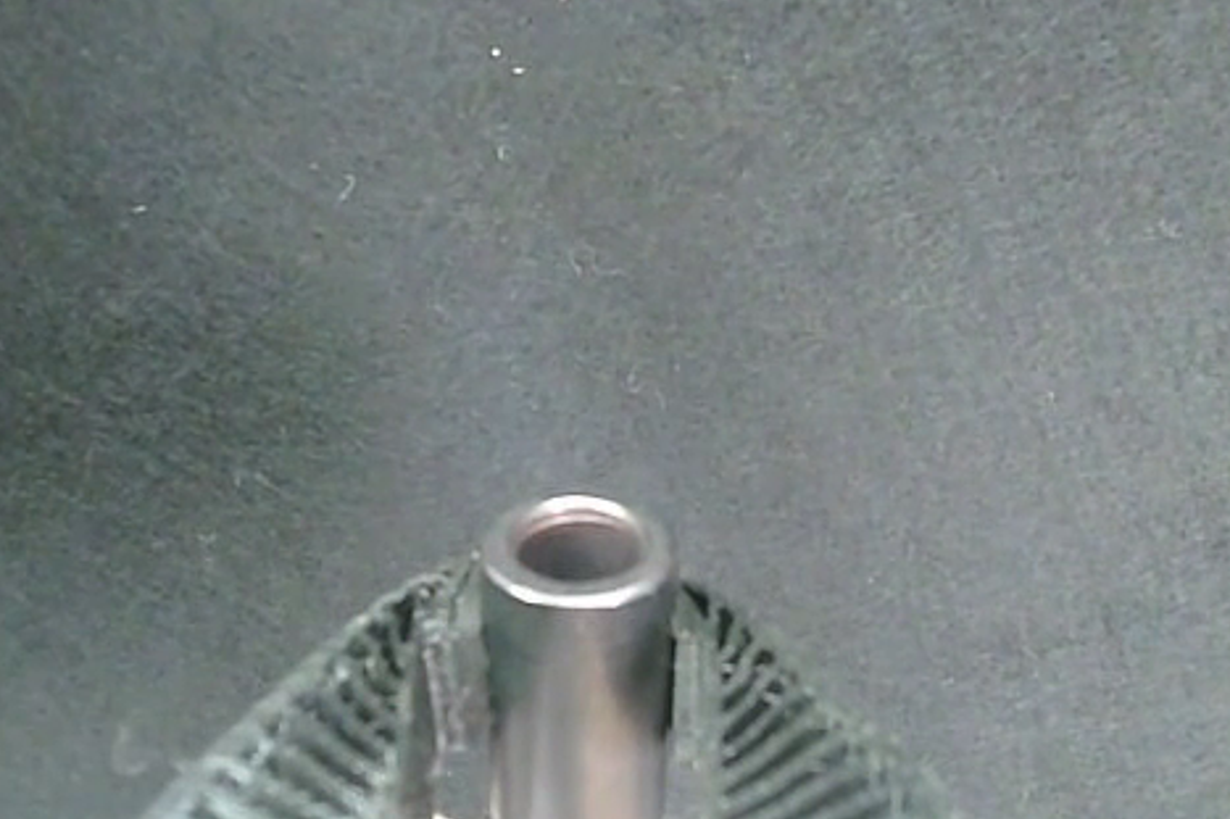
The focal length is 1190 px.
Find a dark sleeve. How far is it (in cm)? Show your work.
Location: (578, 683)
Endpoints: (491, 684), (670, 684)
Size in pixels = 670 - 491 = 179 px
Real size: about 1.8 cm
Depth = focal length * real size / size in pixels = 1190 * 1.8 / 179 = 12.0 cm
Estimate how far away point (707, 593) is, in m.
0.131
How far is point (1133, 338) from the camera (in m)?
0.194
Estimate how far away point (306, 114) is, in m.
0.181
